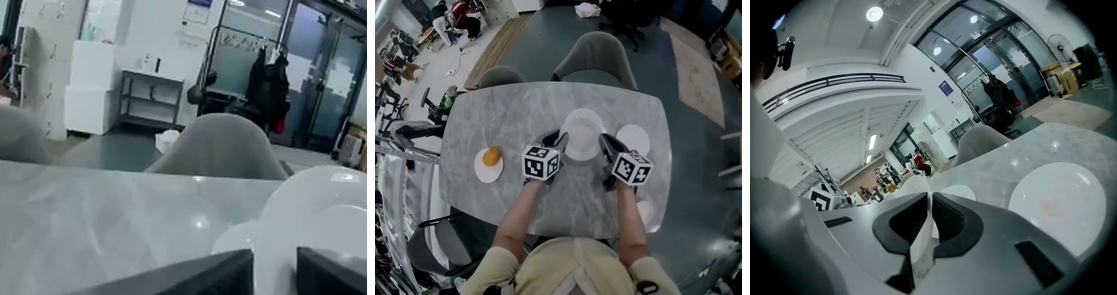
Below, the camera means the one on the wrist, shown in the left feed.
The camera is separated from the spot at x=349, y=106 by 294.2 centimetres.
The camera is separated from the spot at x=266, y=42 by 258.6 centimetres.
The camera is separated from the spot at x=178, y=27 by 259.1 centimetres.
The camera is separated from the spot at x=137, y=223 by 25.6 centimetres.
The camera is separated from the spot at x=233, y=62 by 278.8 centimetres.
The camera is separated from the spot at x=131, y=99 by 277.3 centimetres.
